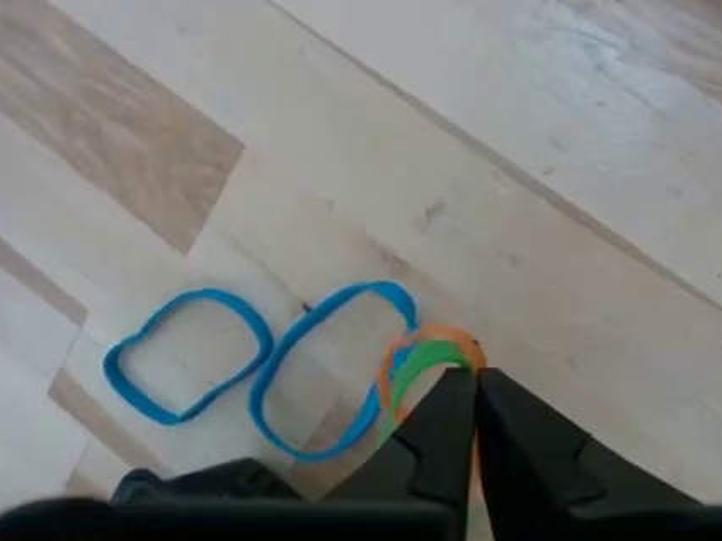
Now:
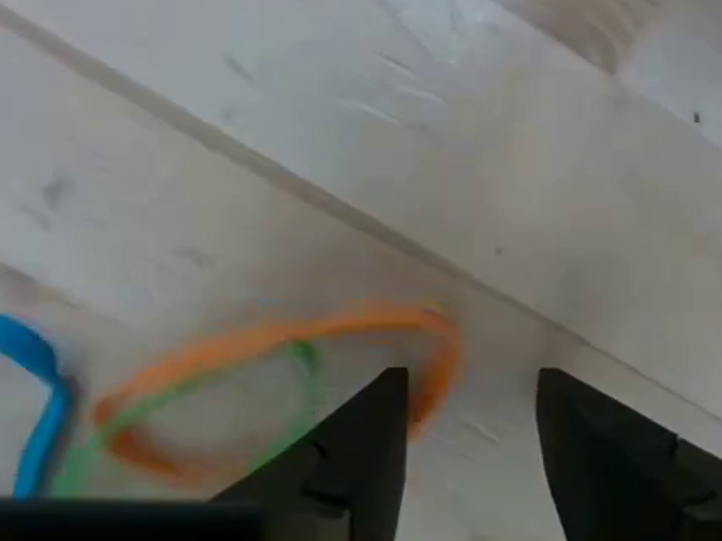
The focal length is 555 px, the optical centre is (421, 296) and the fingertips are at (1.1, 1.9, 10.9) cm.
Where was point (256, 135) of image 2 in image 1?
[562, 186]
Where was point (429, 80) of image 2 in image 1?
[684, 160]
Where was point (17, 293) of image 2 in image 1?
[401, 269]
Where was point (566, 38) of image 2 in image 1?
out of view
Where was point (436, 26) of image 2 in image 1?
[690, 125]
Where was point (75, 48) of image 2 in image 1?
[460, 128]
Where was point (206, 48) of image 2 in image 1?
[536, 130]
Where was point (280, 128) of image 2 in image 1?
[579, 183]
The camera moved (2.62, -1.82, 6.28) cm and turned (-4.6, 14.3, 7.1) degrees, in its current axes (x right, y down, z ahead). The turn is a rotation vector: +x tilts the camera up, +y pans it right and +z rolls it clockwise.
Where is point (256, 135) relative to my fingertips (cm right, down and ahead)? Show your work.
Match in image 1: (562, 186)
Lens distortion: small
With the camera's turn undone = (562, 186) rotated by (4.6, -14.3, -7.1) degrees = (405, 135)
Shift in x = 405 − 256 = 149 px
Pixels from centre = 405 − 421 = -16 px
Depth = (focal length × move right − pixels from centre × move ahead) / shift = (555 × 2.62 − (-16) × 6.28) / 149 = (1454.1 − (-100.48)) / 149 = 1554.58 / 149 = 10.4 cm
Right of the camera = (x − centre x) × depth / focal length = (256 − 421) × 10.4 / 555 = -3.1 cm
Down from the camera = (y − centre y) × depth / focal length = (135 − 296) × 10.4 / 555 = -3.0 cm
From the fingertips = (right, down, depth) − fingertips = (-3.1, -3.0, 10.4) − (1.1, 1.9, 10.9) = (-4.2, -4.9, -0.5) cm
Between the fingers? no
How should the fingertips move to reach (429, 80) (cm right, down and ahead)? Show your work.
Match in image 1: (684, 160)
Lens distortion: small
With the camera's turn undone = (684, 160) rotated by (4.6, -14.3, -7.1) degrees = (514, 102)
Shift in x = 514 − 429 = 85 px
Pixels from centre = 514 − 421 = 93 px
Depth = (focal length × move right − pixels from centre × move ahead) / shift = (555 × 2.62 − 93 × 6.28) / 85 = (1454.1 − 584.04) / 85 = 870.06 / 85 = 10.2 cm
Right of the camera = (x − centre x) × depth / focal length = (429 − 421) × 10.2 / 555 = 0.1 cm
Down from the camera = (y − centre y) × depth / focal length = (80 − 296) × 10.2 / 555 = -4.0 cm
From the fingertips = (right, down, depth) − fingertips = (0.1, -4.0, 10.2) − (1.1, 1.9, 10.9) = (-1.0, -5.9, -0.7) cm
Between the fingers? no
